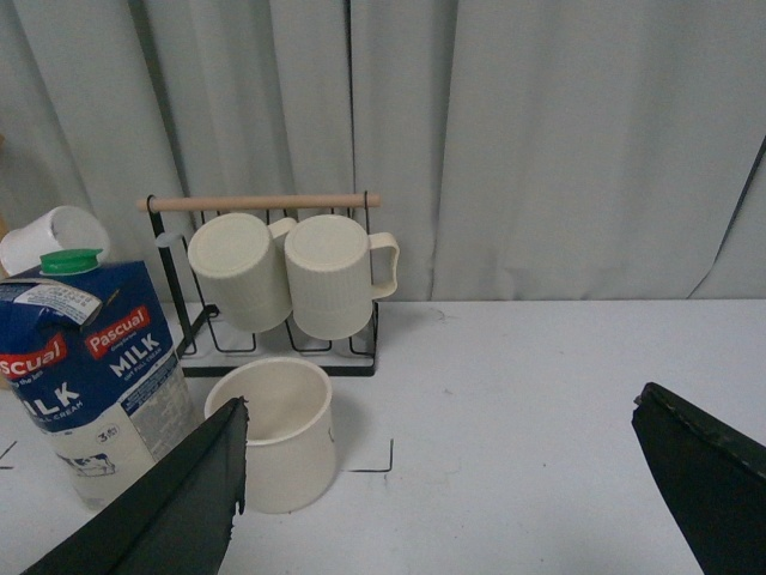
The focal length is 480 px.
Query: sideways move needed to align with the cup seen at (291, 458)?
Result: 2.9 in left
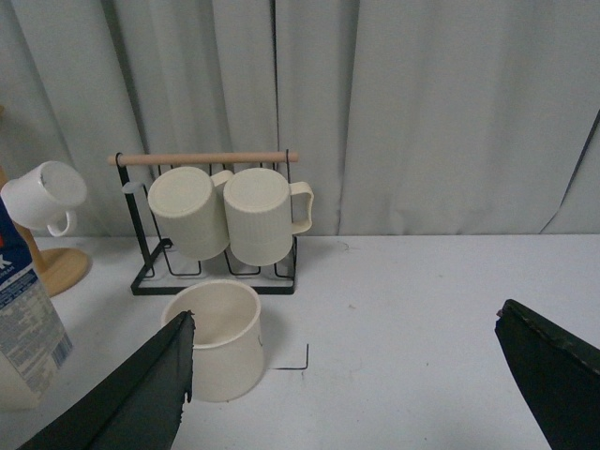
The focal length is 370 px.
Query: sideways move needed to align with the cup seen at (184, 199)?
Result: 5.5 in left
